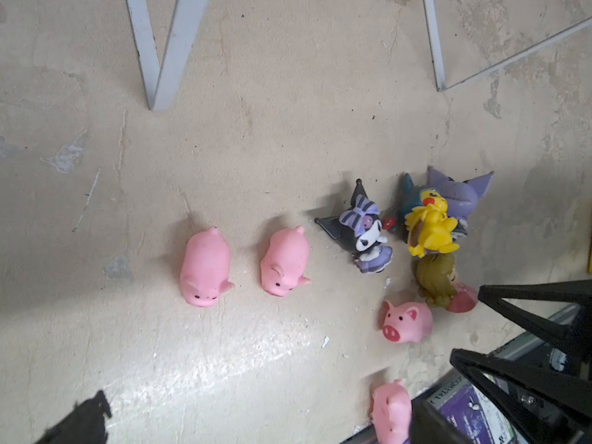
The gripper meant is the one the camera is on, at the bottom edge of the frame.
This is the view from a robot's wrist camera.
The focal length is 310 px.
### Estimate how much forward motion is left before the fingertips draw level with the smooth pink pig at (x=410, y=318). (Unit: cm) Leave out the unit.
14.3

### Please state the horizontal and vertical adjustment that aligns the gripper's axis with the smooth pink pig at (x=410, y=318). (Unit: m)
right 0.130, down 0.082

